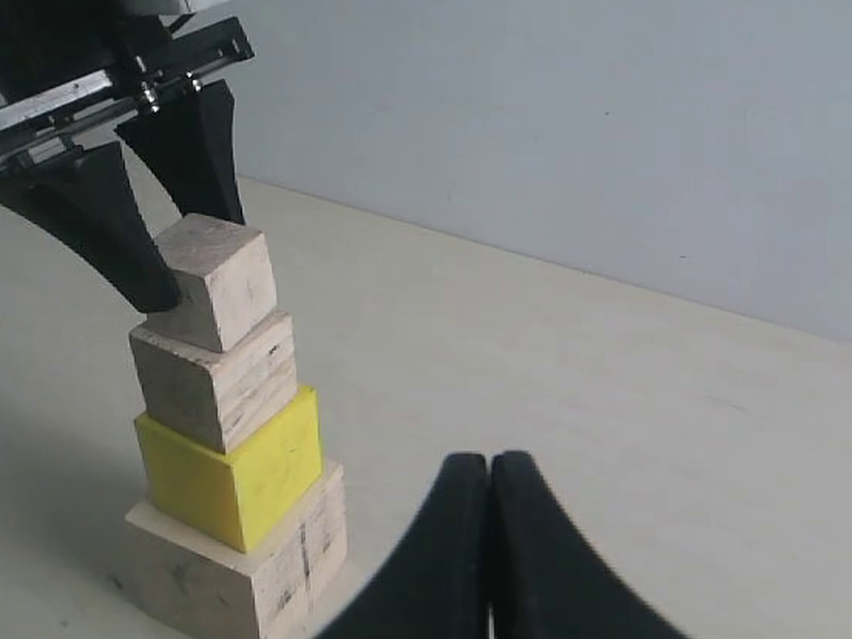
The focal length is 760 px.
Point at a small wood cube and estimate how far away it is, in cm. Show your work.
Position in the image: (219, 264)
Edges: (207, 348), (221, 221)
Size in pixels = √((221 − 207)² + (348 − 221)²) = 128 px
True size ≈ 5.6 cm
Distance = focal length × true size / size in pixels = 760 × 5.6 / 128 = 33.2 cm
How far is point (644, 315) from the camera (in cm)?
71.3
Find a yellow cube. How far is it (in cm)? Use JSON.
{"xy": [232, 496], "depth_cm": 35.1}
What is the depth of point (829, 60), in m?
0.584
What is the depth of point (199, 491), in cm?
36.0
